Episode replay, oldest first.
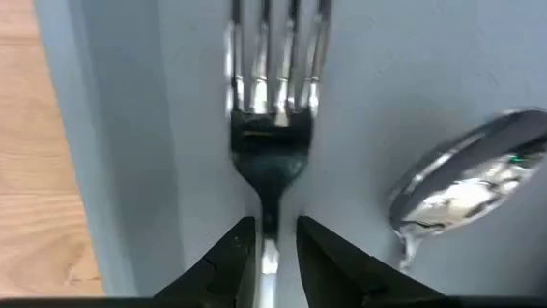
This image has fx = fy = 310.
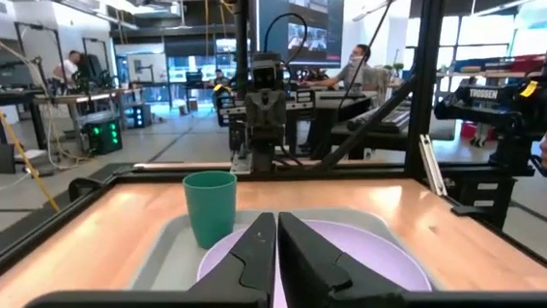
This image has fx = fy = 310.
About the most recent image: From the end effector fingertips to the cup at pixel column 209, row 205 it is 0.342 m.
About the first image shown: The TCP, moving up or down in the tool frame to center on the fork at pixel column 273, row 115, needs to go 0.040 m up.
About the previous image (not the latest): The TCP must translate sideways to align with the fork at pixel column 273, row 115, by 0.002 m to the left.
